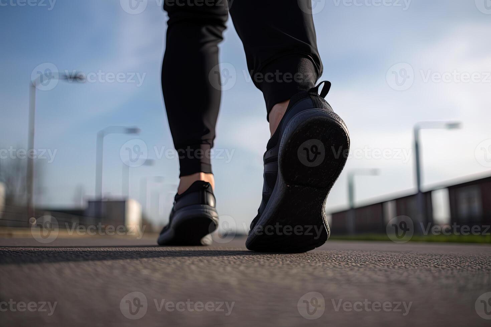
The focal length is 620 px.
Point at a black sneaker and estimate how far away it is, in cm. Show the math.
Position in the image: (300, 175)
Opposite edges: (279, 250), (325, 81)
Apparent size = √((325 − 279)² + (250 − 81)²) = 175 px
True size ≈ 24.0 cm
Distance = focal length × true size ÷ apparent size = 620 × 24.0 ÷ 175 = 85.0 cm
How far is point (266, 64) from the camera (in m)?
0.924
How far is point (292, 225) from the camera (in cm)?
85.0
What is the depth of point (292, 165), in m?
0.825
